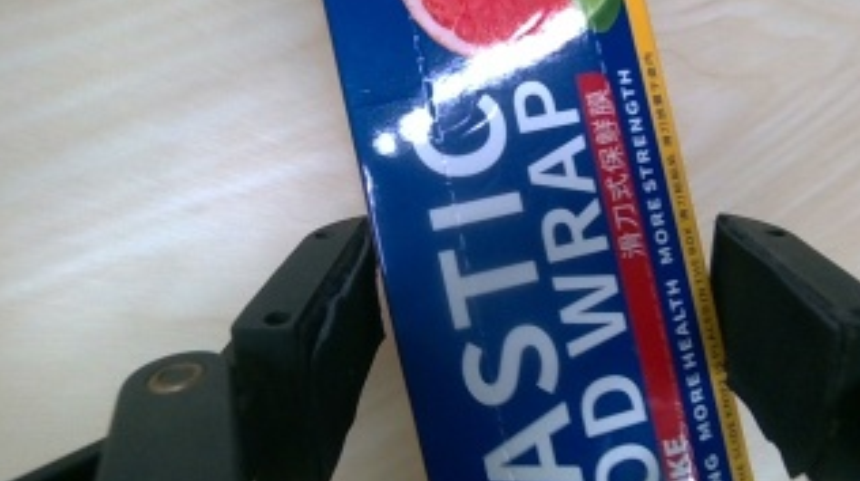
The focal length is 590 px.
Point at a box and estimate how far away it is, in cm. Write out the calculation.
Pixel: (510, 112)
Edges: (382, 252), (685, 185)
Span in the image = sqrt((685 - 382)**2 + (252 - 185)**2) = 310 px
Physical span ~ 4.7 cm
Depth = focal length * physical span / span in the image = 590 * 4.7 / 310 = 8.9 cm
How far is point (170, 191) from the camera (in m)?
0.123
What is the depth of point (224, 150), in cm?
12.6
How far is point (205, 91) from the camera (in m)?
0.126
